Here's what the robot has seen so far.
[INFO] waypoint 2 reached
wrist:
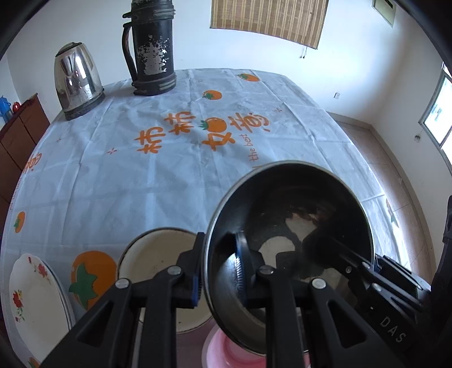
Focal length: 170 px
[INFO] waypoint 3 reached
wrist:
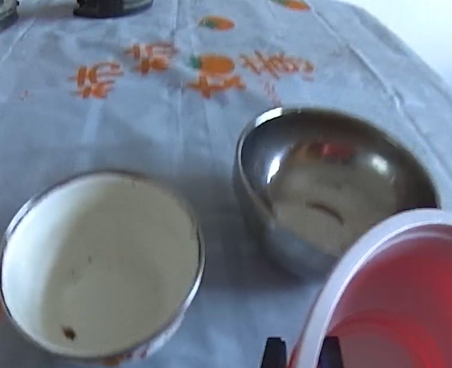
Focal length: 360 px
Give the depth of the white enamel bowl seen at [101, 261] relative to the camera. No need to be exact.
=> 21 centimetres
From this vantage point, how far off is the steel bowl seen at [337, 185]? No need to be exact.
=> 24 centimetres
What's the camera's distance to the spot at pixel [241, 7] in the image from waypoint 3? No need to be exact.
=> 59 centimetres
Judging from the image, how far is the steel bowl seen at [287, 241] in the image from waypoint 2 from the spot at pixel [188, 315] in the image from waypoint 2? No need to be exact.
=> 11 centimetres
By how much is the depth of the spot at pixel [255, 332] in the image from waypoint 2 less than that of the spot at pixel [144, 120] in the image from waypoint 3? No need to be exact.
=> 23 centimetres
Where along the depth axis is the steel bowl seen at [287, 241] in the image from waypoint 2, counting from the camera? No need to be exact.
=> 14 centimetres
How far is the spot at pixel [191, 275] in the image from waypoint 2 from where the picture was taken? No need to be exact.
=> 8 centimetres
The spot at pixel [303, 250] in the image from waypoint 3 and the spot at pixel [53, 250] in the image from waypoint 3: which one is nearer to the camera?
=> the spot at pixel [303, 250] in the image from waypoint 3
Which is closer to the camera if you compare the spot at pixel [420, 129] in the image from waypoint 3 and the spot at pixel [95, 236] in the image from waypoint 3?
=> the spot at pixel [95, 236] in the image from waypoint 3
